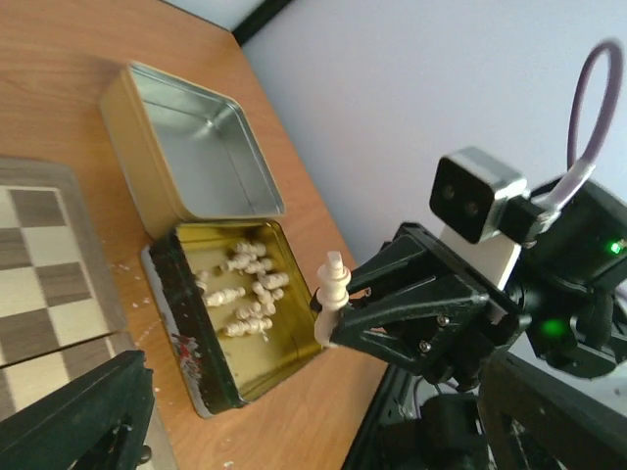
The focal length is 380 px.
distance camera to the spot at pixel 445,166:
0.219 m.
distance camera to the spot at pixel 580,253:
0.246 m.
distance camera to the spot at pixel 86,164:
0.356 m.
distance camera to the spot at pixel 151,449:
0.265 m.
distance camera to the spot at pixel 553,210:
0.201 m.
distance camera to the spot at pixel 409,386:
0.677 m.
